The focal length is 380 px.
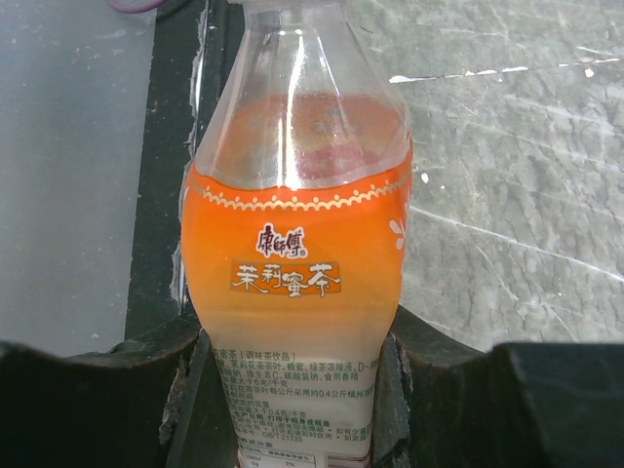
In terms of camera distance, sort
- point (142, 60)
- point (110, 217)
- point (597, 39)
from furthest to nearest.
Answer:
1. point (142, 60)
2. point (110, 217)
3. point (597, 39)

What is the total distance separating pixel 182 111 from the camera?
0.351 m

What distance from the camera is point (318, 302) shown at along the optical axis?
0.260 ft

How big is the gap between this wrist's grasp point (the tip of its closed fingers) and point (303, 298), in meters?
0.070

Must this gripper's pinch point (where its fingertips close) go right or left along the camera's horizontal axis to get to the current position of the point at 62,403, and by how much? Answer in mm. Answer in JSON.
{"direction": "left", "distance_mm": 16}

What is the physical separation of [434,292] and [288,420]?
0.680 feet

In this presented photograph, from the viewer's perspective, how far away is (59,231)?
0.360 meters

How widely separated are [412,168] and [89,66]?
1.129 feet

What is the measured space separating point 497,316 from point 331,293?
0.751 feet

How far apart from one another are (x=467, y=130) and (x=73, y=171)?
0.362 metres

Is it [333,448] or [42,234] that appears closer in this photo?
[333,448]

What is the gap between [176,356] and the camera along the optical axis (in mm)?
70

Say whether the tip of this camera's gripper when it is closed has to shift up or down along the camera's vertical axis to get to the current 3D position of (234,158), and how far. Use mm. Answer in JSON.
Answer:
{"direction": "up", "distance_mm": 35}

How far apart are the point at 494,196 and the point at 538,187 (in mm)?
31

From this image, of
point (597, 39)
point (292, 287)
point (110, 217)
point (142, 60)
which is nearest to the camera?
point (292, 287)

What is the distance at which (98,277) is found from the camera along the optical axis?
34.1 centimetres

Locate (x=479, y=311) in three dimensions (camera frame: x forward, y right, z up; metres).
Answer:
(0.270, 0.113, -0.056)

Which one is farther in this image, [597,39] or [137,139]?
[137,139]

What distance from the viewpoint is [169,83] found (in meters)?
0.360

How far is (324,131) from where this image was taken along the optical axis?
0.284ft

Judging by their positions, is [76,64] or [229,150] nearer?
[229,150]

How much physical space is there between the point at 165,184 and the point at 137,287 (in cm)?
9.3

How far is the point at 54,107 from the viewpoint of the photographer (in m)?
0.391

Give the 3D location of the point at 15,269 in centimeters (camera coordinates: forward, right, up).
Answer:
(36.4, -29.2, -3.6)

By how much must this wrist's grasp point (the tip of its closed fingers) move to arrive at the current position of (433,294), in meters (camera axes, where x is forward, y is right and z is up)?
(0.129, 0.088, -0.027)

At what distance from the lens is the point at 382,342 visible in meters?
0.082

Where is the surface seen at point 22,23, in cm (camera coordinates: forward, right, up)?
(42.3, -33.0, 23.2)
